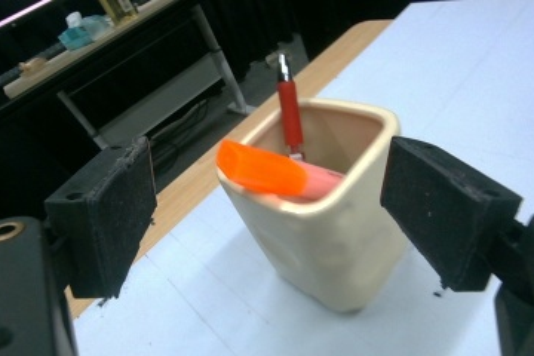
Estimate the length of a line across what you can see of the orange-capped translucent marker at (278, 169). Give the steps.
Physical size ≈ 1.9 cm
Edges: (271, 193), (282, 156)
Size in the image = √((282 - 271)² + (193 - 156)²) = 39 px
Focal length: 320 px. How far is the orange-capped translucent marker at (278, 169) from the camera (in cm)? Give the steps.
Distance = focal length × physical size / size in the image = 320 × 1.9 / 39 = 15.6 cm
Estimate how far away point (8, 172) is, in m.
1.325
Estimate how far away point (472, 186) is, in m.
0.075
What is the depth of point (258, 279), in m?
0.250
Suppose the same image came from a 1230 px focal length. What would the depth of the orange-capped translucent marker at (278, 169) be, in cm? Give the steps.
Distance = focal length × physical size / size in the image = 1230 × 1.9 / 39 = 59.9 cm
